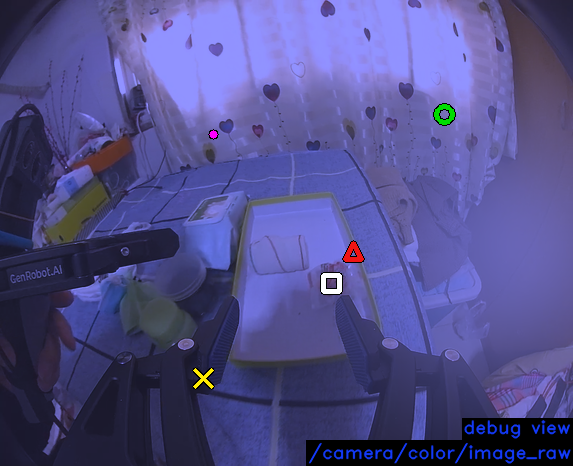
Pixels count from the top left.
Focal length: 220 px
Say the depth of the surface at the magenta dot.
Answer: Its depth is about 0.629 m.
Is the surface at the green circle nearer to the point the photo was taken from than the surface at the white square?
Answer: no
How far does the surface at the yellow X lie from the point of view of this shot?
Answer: That's 0.063 m.
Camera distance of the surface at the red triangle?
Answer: It's roughly 0.282 m from the lens.
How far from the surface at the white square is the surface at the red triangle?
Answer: My estimate is 0.065 m.
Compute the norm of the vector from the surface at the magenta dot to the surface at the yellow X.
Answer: Best guess: 0.725 m.
